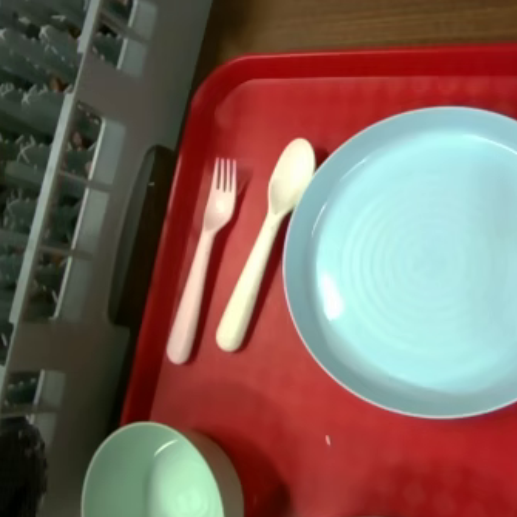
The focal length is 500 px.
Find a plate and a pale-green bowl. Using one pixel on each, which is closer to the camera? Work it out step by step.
Plate: pixel (446, 250), depth ≈ 30.2 cm
Pale-green bowl: pixel (161, 499), depth ≈ 36.6 cm
Depths: 30.2 < 36.6
Closer: plate
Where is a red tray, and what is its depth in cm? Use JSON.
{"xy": [337, 460], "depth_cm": 31.9}
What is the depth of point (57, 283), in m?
0.36
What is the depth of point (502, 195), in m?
0.29
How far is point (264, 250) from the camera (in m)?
0.35
